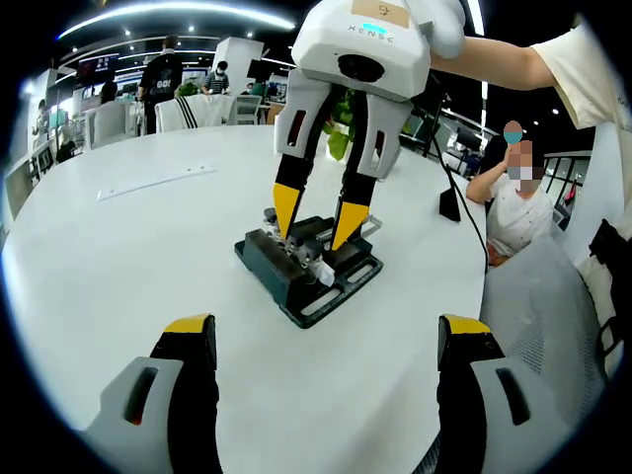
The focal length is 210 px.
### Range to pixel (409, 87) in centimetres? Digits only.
9.7

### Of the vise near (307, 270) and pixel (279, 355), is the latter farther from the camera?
No

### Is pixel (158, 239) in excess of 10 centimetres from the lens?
Yes

